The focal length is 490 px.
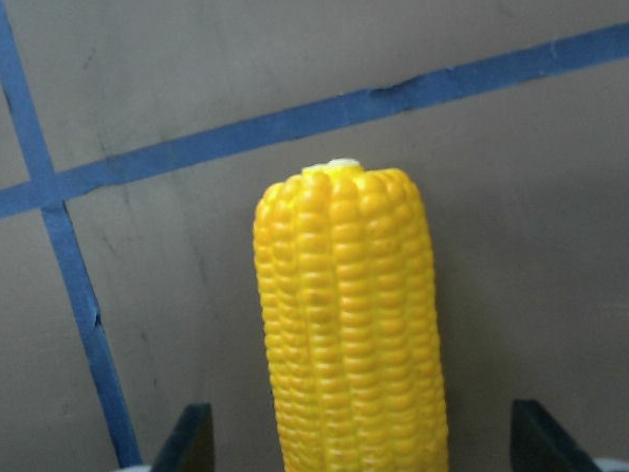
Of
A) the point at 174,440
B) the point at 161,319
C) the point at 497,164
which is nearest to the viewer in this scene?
the point at 174,440

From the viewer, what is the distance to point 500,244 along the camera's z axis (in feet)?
0.52

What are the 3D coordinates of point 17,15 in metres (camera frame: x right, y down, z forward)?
(-0.104, -0.077, 0.172)

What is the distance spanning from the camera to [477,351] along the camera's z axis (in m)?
0.16

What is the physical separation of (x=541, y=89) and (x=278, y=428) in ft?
0.43

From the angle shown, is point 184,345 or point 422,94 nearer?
point 422,94

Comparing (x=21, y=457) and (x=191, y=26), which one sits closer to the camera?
(x=191, y=26)

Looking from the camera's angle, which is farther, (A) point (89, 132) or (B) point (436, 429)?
(A) point (89, 132)

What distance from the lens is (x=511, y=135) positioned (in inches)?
6.04

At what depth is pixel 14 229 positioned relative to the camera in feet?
0.60

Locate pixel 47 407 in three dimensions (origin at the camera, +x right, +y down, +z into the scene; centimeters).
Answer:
(-10.5, 6.7, 19.2)

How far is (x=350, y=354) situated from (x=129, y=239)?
0.10 metres

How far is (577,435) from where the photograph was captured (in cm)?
16.3

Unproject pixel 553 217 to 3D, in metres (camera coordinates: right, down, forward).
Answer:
(0.076, -0.006, 0.155)

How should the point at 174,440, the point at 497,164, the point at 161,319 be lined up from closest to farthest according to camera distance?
the point at 174,440
the point at 497,164
the point at 161,319

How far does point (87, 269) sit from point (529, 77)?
0.17m

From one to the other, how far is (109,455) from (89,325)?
0.172 ft

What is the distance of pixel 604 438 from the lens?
16.2 cm

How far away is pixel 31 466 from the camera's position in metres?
0.20

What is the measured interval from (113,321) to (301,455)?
0.297ft

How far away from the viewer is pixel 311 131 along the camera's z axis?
0.16 m

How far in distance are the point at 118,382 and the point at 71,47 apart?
0.401 feet

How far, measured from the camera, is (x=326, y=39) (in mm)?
158
